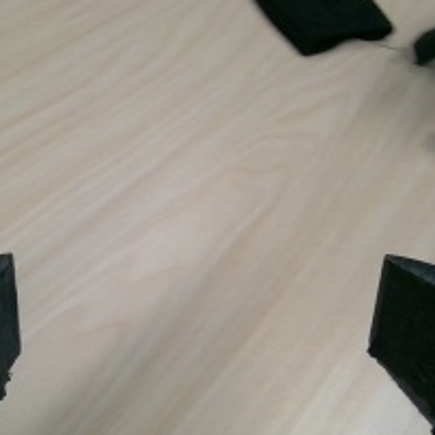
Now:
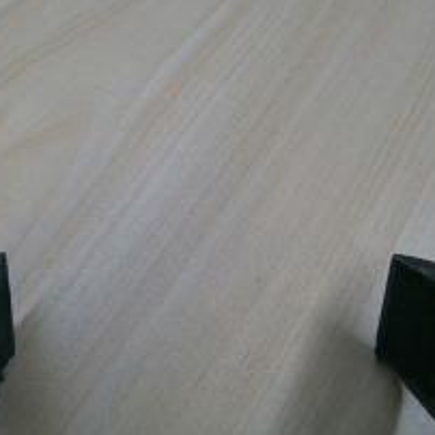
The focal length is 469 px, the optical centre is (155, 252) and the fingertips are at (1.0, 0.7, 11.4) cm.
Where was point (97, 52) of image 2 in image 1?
[187, 225]
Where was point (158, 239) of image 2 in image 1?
[213, 350]
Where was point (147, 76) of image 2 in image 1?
[214, 246]
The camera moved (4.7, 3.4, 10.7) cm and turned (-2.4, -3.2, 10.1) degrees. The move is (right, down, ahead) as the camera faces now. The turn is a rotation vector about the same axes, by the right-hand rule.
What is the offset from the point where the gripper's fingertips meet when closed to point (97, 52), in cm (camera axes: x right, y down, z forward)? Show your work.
In image 1: (187, 225)
Lens distortion: small
Corrected for the turn = (187, 225) rotated by (2.4, 3.2, -10.1) degrees = (206, 198)
Shift in y = 198 - 52 = 146 px
Pixels from centre = 198 - 252 = -54 px
Depth = (focal length · move down - pixels from centre · move ahead) / shift = (469 · 3.4 - (-54) · 10.7) / 146 = (1594.6 - (-577.8)) / 146 = 2172.4 / 146 = 14.9 cm
Right of the camera = (x - centre x) · depth / focal length = (97 - 155) · 14.9 / 469 = -1.8 cm
Down from the camera = (y - centre y) · depth / focal length = (52 - 252) · 14.9 / 469 = -6.4 cm
Offset = (right, down, depth) - fingertips = (-1.8, -6.4, 14.9) - (1.0, 0.7, 11.4) = (-2.8, -7.1, 3.5) cm
Between the fingers? no
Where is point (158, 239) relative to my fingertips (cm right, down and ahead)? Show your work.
In image 1: (213, 350)
Lens distortion: small
Corrected for the turn = (213, 350) rotated by (2.4, 3.2, -10.1) degrees = (254, 317)
Shift in x = 254 - 158 = 96 px
Pixels from centre = 254 - 155 = 99 px
Depth = (focal length · move right - pixels from centre · move ahead) / shift = (469 · 4.7 - 99 · 10.7) / 96 = (2204.3 - 1059.3) / 96 = 1145 / 96 = 11.9 cm
Right of the camera = (x - centre x) · depth / focal length = (158 - 155) · 11.9 / 469 = 0.1 cm
Down from the camera = (y - centre y) · depth / focal length = (239 - 252) · 11.9 / 469 = -0.3 cm
Offset = (right, down, depth) - fingertips = (0.1, -0.3, 11.9) - (1.0, 0.7, 11.4) = (-0.9, -1.0, 0.5) cm
Between the fingers? maybe
